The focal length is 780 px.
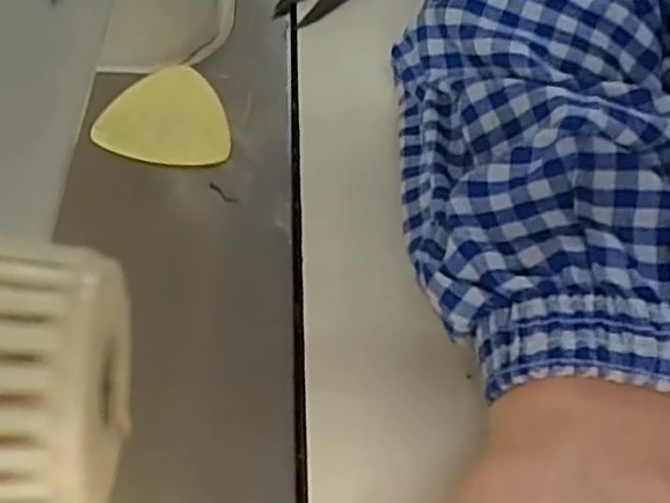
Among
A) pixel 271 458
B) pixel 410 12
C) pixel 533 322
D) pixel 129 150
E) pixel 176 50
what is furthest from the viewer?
pixel 410 12

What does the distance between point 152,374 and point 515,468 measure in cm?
12.9

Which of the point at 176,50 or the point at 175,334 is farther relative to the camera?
the point at 176,50

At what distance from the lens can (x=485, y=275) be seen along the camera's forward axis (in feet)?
0.779

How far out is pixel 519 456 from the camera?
0.212m

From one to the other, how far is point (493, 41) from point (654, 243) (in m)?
0.083

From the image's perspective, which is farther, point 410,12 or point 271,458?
point 410,12

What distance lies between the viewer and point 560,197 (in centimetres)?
24.9

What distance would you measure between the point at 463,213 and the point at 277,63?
0.139 m

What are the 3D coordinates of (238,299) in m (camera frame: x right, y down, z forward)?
(-0.036, 0.018, 0.287)

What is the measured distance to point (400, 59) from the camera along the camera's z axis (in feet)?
1.023

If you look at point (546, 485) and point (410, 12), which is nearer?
point (546, 485)

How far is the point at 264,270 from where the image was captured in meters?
0.292

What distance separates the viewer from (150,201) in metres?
0.298

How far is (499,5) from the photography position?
275 mm

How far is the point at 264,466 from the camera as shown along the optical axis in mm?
261

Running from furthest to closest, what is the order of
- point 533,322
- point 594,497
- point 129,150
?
point 129,150 → point 533,322 → point 594,497

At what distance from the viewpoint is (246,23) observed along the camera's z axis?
1.163ft

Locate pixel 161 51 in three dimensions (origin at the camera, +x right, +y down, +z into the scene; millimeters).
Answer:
(-75, -87, 333)

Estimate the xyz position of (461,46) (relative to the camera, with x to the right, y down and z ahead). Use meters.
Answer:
(0.045, -0.072, 0.277)

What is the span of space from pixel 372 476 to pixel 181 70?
18.5 centimetres

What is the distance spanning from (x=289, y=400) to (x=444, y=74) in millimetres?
130

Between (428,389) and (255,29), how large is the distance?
18.3cm
